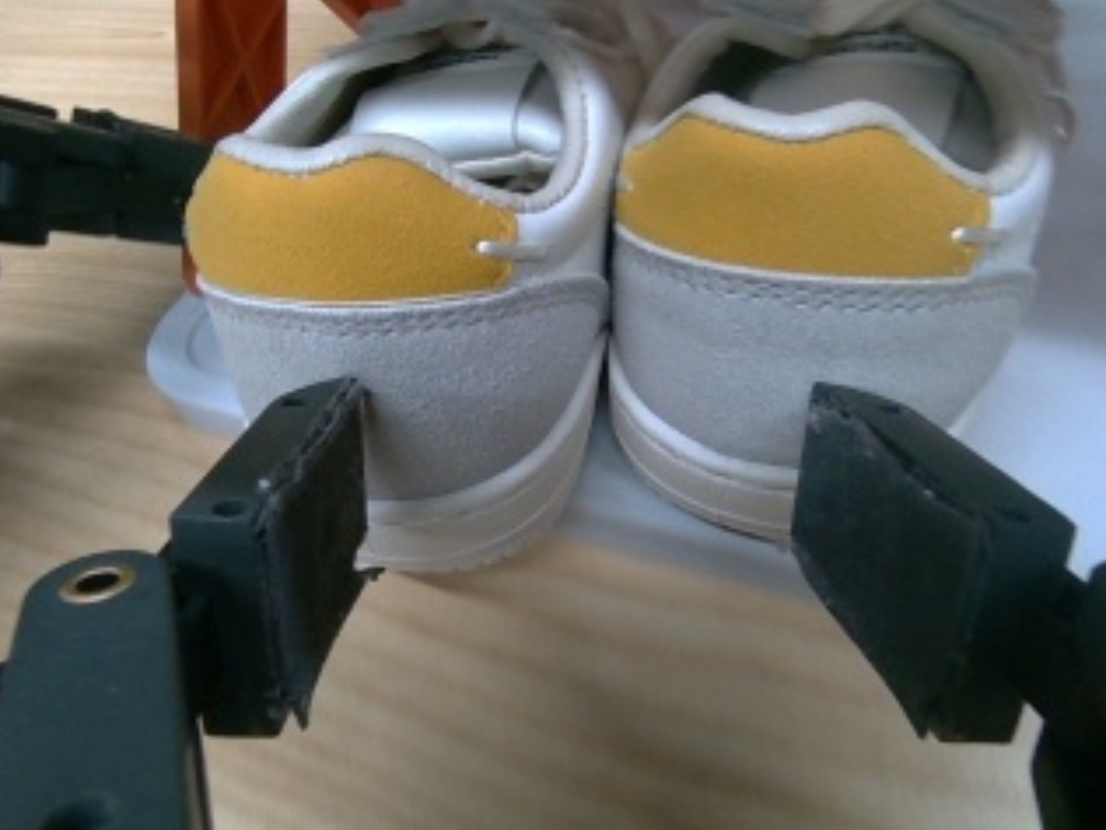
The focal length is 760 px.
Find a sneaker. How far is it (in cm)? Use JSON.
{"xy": [848, 124], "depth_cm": 8.2}
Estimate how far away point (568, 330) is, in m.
0.102
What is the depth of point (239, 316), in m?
0.097
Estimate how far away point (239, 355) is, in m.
0.103
